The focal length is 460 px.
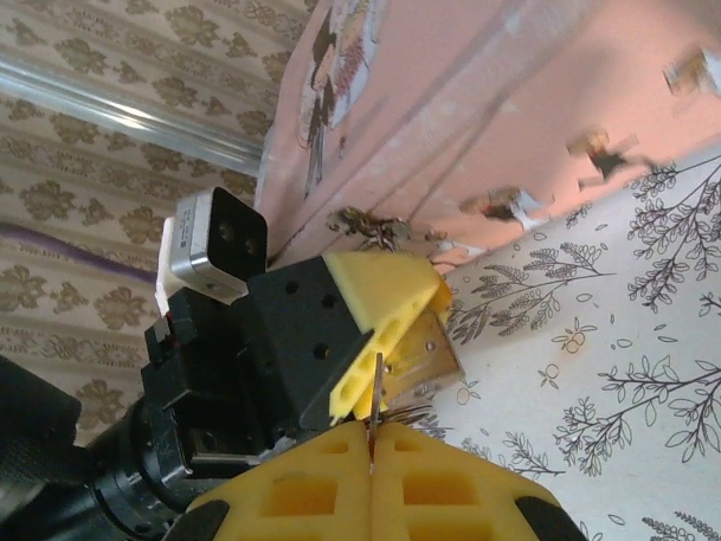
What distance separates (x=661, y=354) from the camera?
0.467ft

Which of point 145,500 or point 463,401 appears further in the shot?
point 463,401

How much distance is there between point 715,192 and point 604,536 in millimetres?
114

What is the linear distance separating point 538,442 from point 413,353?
2.46 inches

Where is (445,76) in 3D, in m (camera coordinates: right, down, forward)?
(0.024, -0.055, 0.132)

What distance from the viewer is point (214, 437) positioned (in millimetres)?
150

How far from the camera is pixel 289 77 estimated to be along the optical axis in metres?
0.32

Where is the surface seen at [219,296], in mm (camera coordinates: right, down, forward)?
(-67, 12, 220)

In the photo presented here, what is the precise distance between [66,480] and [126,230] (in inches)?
25.18

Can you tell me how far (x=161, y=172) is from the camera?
0.80m

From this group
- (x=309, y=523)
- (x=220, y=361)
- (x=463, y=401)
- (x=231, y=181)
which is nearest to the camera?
(x=309, y=523)

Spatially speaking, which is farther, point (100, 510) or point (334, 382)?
point (100, 510)

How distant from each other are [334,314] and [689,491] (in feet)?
0.38

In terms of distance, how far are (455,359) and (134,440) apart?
125mm

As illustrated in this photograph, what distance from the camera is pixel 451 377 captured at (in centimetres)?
15.7

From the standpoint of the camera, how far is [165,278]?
205 millimetres

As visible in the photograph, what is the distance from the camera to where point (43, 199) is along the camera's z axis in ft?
2.27

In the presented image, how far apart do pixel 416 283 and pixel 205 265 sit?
9.1 centimetres

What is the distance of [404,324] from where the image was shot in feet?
0.53

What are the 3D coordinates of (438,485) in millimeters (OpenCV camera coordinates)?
(12, 34, 72)

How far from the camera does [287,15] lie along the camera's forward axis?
2.012 ft

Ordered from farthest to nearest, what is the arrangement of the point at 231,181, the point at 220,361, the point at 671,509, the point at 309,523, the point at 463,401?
the point at 231,181 → the point at 463,401 → the point at 220,361 → the point at 671,509 → the point at 309,523

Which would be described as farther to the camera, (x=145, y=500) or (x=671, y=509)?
(x=145, y=500)
